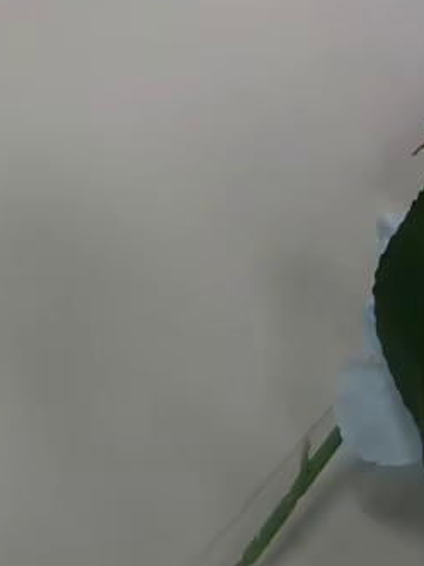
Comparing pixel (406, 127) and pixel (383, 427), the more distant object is pixel (406, 127).
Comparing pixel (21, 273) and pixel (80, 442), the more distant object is pixel (21, 273).
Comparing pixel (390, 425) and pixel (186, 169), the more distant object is pixel (186, 169).
